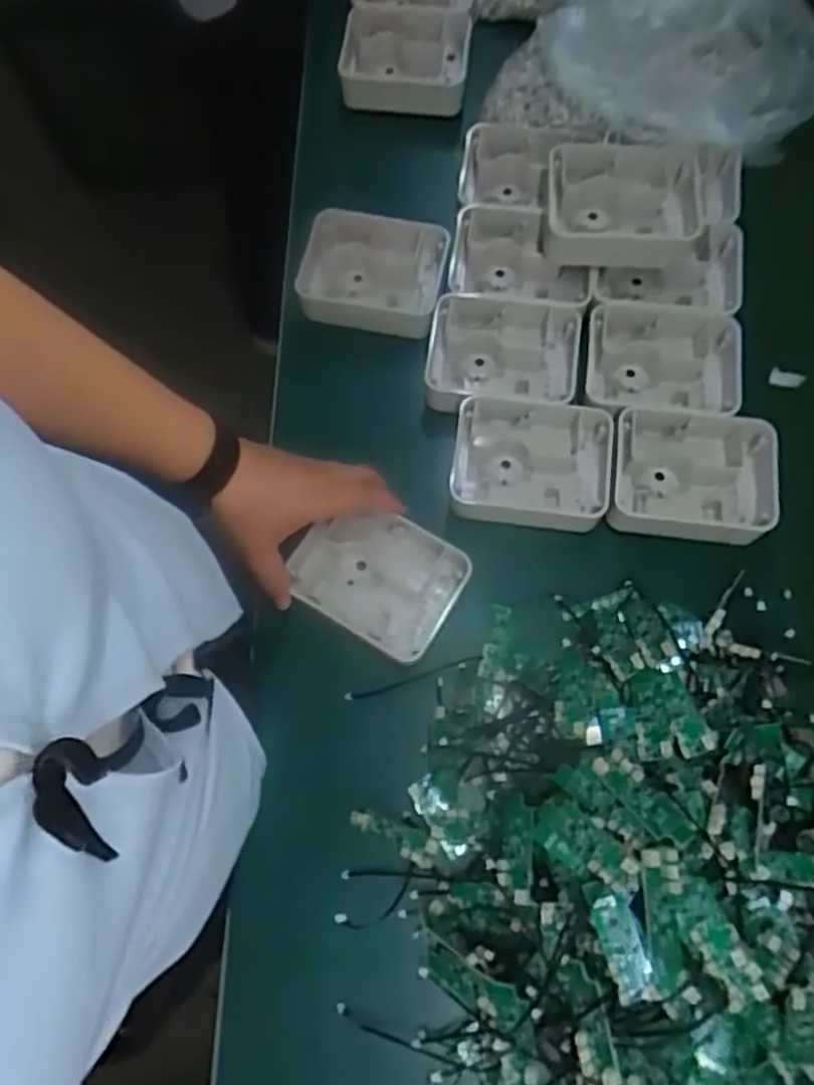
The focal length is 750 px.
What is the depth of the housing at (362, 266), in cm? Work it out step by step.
Endpoints: (302, 259), (442, 284)
Real span ≈ 13.3 cm
Apparent span = √((442 − 302)² + (284 − 259)²) = 142 px
Depth = focal length × real span / apparent span = 750 × 13.3 / 142 = 70.2 cm
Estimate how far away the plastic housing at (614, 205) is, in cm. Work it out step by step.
Endpoints: (544, 214), (703, 213)
Real span ≈ 13.9 cm
Apparent span = √((703 − 544)² + (214 − 213)²) = 159 px
Depth = focal length × real span / apparent span = 750 × 13.9 / 159 = 65.6 cm
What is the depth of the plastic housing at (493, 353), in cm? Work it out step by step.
Endpoints: (427, 354), (578, 353)
Real span ≈ 13.3 cm
Apparent span = √((578 − 427)² + (354 − 353)²) = 151 px
Depth = focal length × real span / apparent span = 750 × 13.3 / 151 = 66.1 cm
